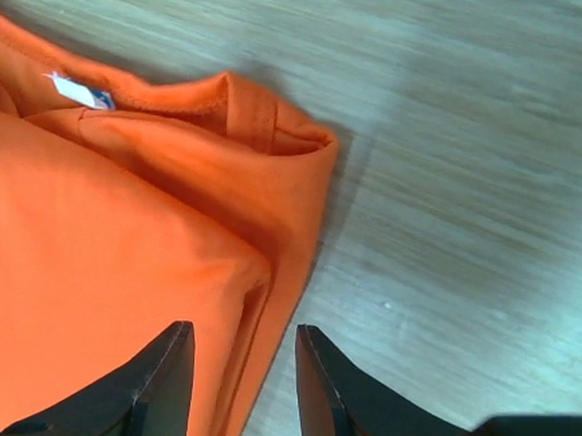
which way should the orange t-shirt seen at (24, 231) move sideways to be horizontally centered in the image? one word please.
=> Right
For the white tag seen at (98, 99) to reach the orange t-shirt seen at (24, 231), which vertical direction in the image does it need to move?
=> Down
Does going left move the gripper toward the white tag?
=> Yep
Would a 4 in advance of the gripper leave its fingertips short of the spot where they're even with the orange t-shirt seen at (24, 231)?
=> Nope
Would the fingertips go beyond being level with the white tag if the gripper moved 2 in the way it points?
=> Nope
